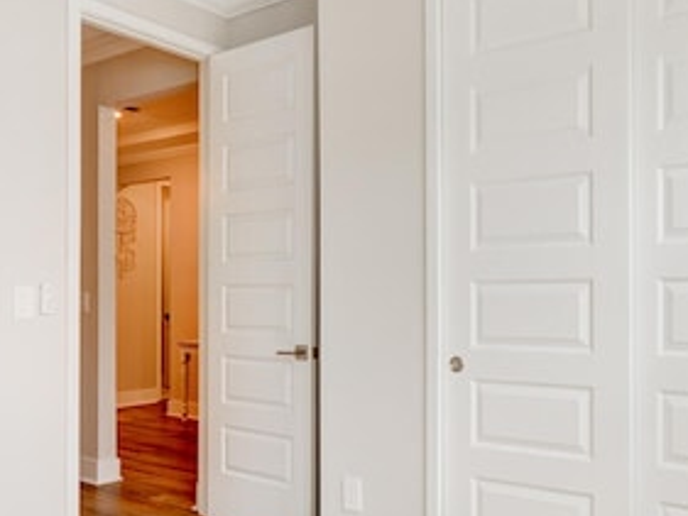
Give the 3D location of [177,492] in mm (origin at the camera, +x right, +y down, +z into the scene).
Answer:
(-948, 1369, 4227)

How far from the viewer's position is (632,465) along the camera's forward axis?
2.14 meters

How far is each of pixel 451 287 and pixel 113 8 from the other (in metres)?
2.03

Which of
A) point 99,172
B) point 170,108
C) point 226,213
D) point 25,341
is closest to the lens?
point 25,341

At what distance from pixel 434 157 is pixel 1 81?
1.74m

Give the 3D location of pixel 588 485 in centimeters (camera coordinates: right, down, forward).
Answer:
(80, 74, 223)

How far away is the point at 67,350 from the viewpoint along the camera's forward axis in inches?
124

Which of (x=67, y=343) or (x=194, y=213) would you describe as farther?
(x=194, y=213)

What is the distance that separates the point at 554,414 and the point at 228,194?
197cm

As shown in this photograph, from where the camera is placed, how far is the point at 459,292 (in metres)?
2.57

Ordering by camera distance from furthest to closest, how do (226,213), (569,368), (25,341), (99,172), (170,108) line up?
1. (170,108)
2. (99,172)
3. (226,213)
4. (25,341)
5. (569,368)

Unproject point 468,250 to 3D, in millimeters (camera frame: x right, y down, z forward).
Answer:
(457, -24, 2548)

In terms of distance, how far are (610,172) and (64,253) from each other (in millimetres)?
2240

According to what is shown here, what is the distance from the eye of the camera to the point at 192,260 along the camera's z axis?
752cm

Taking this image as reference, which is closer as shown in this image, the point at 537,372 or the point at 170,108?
the point at 537,372

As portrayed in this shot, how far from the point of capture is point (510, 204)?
2442 mm

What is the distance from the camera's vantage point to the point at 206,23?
377cm

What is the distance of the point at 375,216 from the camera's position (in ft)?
9.19

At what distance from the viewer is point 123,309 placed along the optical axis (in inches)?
302

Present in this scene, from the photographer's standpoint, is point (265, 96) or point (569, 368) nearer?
point (569, 368)

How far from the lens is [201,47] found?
372 centimetres

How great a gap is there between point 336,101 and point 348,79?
0.10 m

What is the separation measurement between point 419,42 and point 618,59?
0.77 meters
